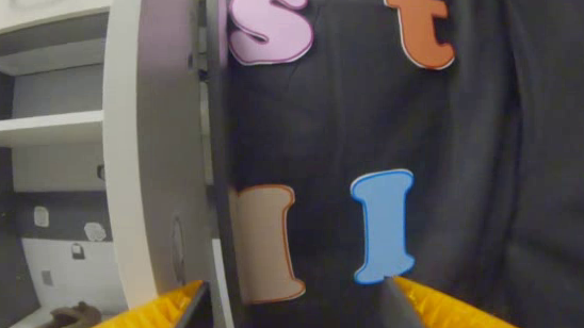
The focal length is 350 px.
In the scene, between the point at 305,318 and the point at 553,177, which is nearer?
the point at 553,177

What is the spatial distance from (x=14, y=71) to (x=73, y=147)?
24.1 centimetres

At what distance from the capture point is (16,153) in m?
0.59

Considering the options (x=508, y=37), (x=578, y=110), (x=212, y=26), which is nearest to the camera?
(x=212, y=26)

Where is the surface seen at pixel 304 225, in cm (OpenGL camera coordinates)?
(2.5, -14.3, -69.2)

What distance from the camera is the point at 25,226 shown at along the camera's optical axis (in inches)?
23.27

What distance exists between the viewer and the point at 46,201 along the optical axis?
60.4 cm

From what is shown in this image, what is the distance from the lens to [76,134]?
1.525 ft

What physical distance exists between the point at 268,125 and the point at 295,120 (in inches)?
2.22

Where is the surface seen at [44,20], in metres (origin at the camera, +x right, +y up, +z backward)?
(-0.331, 0.209, -0.330)

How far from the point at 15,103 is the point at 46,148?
145mm

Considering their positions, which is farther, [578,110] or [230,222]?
[578,110]

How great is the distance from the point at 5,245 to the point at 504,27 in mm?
1278

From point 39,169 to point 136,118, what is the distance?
2.241 feet

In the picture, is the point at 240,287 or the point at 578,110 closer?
the point at 240,287

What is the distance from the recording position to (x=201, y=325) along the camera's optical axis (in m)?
0.13

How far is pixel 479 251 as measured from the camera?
68.1 cm

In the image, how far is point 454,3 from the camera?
696mm

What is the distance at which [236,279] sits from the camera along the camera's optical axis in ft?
1.19

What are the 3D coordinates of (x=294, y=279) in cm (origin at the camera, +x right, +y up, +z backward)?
(0.6, -28.5, -70.7)

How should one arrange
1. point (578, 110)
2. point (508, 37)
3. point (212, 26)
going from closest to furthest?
point (212, 26)
point (578, 110)
point (508, 37)

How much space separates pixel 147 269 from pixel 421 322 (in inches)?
4.21

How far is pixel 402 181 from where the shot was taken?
68.0cm
